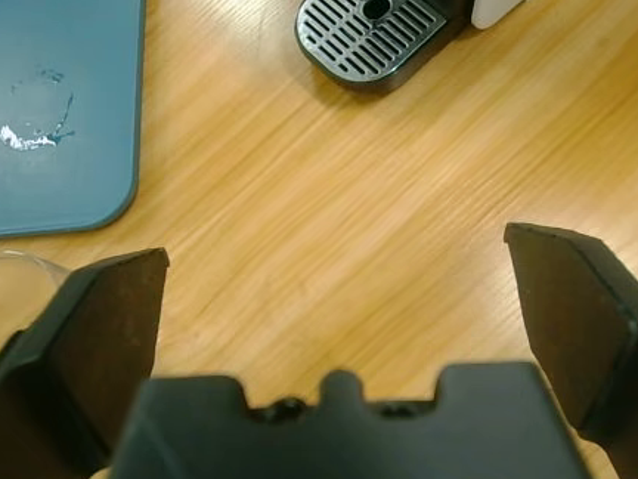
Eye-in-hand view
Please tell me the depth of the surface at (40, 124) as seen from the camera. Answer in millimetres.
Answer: 349
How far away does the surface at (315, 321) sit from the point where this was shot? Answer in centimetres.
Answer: 27.3
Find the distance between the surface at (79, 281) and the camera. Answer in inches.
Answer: 3.5
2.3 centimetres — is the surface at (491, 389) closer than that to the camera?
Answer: No.
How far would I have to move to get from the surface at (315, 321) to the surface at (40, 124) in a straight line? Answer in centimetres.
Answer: 26.0
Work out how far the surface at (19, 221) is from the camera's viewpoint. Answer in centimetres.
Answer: 32.9
